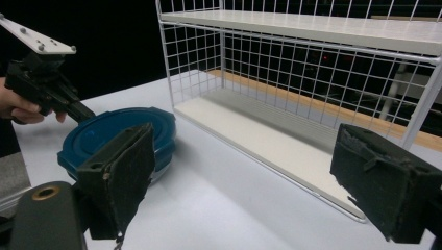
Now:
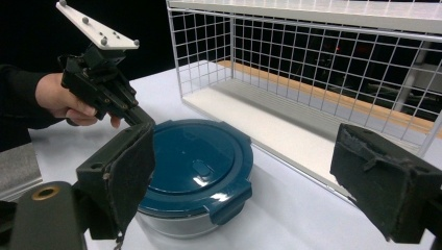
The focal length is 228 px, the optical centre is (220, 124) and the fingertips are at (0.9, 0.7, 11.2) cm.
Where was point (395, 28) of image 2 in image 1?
[371, 46]
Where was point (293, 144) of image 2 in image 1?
[281, 151]
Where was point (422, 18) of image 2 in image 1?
[393, 37]
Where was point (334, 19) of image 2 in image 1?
[317, 36]
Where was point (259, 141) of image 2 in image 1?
[247, 148]
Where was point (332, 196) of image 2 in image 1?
[318, 201]
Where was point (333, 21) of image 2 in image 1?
[316, 38]
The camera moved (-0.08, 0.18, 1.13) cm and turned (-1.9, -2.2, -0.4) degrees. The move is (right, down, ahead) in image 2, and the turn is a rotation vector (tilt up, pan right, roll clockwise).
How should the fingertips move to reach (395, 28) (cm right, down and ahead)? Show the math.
In image 1: (371, 46)
Lens distortion: small
Without the rotation = (371, 46) rotated by (1.9, 2.2, 0.4) degrees = (386, 36)
Parallax in x = 386 − 395 = -9 px, too small to triangulate
Depth by eye ≈ 18.2 cm
Right of the camera ≈ 14.2 cm
Down from the camera ≈ -7.8 cm
Offset = (right, down, depth) − fingertips = (14.2, -7.8, 18.2) − (0.9, 0.7, 11.2) = (13.3, -8.5, 7.0) cm
Would the fingertips close on that exact spot? no
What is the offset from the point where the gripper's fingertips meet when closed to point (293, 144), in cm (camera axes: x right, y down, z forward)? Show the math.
In image 1: (281, 151)
Lens distortion: small
Without the rotation = (281, 151) rotated by (1.9, 2.2, 0.4) degrees = (290, 144)
Parallax in x = 290 − 293 = -3 px, too small to triangulate
Depth by eye ≈ 34.2 cm
Right of the camera = (x − centre x) × depth ÷ focal length = (293 − 220) × 34.2 ÷ 228 = 11.0 cm
Down from the camera = (y − centre y) × depth ÷ focal length = (144 − 124) × 34.2 ÷ 228 = 3.0 cm
Offset = (right, down, depth) − fingertips = (11.0, 3.0, 34.2) − (0.9, 0.7, 11.2) = (10.1, 2.3, 23.0) cm
Would the fingertips close on that exact spot? no
